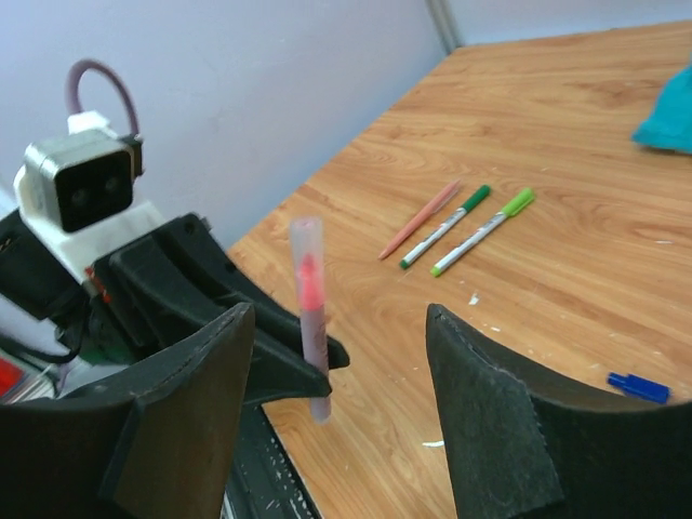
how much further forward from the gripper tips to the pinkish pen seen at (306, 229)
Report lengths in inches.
1.2 inches
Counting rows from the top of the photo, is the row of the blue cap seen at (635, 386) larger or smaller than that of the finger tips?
larger
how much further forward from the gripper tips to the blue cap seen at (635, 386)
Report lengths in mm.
30 millimeters
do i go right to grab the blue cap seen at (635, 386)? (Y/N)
Y
